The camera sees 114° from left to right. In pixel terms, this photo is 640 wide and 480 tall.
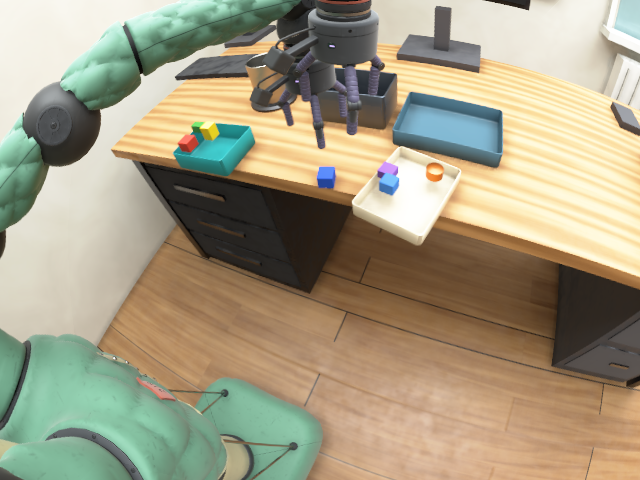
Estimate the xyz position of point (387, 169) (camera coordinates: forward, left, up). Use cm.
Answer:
(60.5, -13.1, 13.7)

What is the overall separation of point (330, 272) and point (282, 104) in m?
0.962

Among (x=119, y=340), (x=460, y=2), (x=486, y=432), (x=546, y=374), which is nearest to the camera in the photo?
(x=486, y=432)

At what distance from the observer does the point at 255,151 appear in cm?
78.9

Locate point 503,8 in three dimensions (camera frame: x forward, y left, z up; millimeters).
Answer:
(1607, -1315, 1659)

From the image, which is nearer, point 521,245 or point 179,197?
point 521,245

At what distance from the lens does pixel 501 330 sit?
1.124 meters

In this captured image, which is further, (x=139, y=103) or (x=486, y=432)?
(x=139, y=103)

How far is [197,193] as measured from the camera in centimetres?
100.8

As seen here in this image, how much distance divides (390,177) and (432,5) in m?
2.189

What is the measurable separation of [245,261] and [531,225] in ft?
3.646

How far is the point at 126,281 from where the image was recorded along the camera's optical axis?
4.806 ft

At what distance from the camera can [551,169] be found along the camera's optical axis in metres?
0.620

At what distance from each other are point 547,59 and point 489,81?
65.89 inches

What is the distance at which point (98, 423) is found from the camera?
0.265 meters

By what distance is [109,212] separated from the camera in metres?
1.278

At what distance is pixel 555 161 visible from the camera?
2.079 feet

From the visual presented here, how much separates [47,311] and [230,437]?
99.8 cm

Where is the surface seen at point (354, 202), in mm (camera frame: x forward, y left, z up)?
(603, -65, 71)

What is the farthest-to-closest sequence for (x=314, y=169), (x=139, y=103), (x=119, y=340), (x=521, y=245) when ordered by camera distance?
1. (x=119, y=340)
2. (x=139, y=103)
3. (x=314, y=169)
4. (x=521, y=245)

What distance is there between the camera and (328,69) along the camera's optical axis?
435 mm

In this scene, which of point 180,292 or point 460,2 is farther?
point 460,2

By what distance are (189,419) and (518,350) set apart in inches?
47.26
